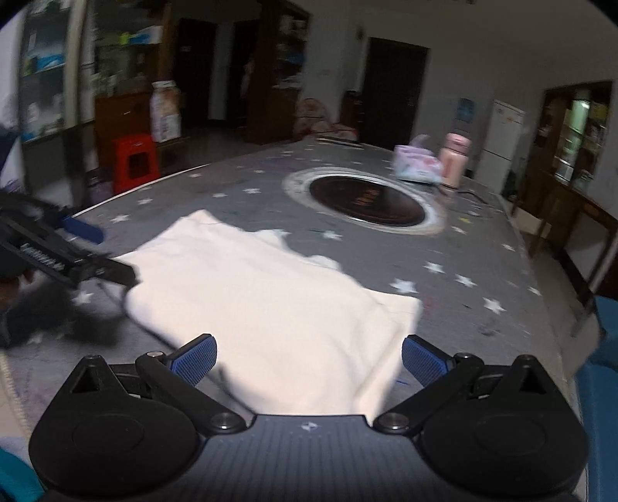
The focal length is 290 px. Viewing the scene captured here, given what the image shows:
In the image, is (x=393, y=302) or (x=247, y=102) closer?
(x=393, y=302)

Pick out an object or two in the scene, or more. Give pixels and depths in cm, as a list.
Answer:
- red stool [135, 160]: 163.8 cm
- garment [270, 309]: 22.2 cm

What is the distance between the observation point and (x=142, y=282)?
0.715 feet

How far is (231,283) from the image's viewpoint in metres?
0.239

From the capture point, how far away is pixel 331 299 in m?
0.236

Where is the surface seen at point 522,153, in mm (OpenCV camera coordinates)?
(3392, -1802, 3357)

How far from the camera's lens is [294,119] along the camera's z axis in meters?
3.916

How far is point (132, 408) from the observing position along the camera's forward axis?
2.03 inches

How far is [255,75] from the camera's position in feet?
10.465

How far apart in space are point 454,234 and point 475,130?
4.516 m

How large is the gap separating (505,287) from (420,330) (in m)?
0.196

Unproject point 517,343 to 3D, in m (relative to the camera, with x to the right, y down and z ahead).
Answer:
(0.229, 0.084, 0.246)

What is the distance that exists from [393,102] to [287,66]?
1.848 meters

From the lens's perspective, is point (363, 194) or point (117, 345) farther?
point (363, 194)

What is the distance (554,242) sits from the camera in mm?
2292

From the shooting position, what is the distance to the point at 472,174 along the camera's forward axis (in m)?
3.782

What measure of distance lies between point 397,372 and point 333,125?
13.494 feet

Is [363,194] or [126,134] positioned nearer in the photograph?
[363,194]
